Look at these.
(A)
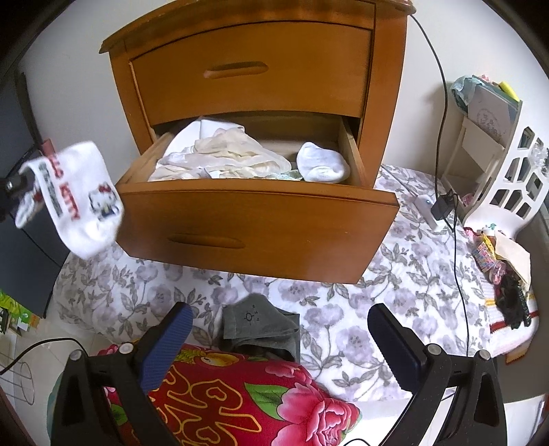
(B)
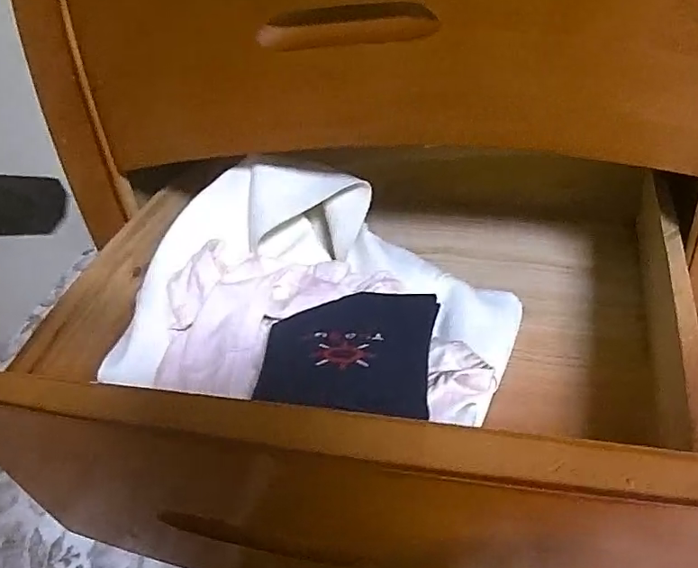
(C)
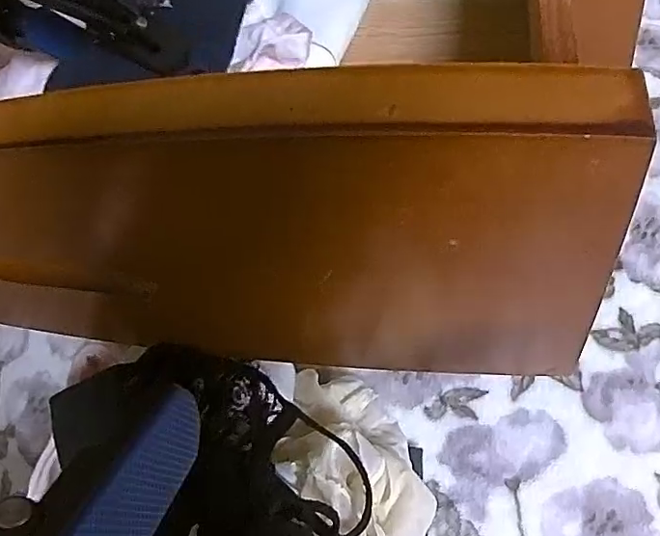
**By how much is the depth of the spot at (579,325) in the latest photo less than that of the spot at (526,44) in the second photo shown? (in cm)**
7.4

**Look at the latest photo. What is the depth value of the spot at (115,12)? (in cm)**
18.1

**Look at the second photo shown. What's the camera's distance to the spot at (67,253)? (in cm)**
107.1

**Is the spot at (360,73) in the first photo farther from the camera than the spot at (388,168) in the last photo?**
Yes

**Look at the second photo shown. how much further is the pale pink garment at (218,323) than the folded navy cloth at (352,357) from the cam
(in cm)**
4.8

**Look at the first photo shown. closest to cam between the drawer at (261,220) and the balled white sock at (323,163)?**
drawer

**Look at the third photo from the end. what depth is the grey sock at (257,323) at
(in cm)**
32.8

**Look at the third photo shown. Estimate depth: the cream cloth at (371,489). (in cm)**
26.1

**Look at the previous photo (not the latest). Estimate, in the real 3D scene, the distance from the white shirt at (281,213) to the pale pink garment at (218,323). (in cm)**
8.1

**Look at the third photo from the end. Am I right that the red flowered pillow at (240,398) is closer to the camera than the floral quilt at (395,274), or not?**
Yes

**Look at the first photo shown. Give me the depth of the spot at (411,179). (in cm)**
59.2

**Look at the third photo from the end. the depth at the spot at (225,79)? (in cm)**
23.9

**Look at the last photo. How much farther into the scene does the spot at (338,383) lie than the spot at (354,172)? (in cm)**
21.4

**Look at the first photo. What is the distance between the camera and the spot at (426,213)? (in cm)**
47.7

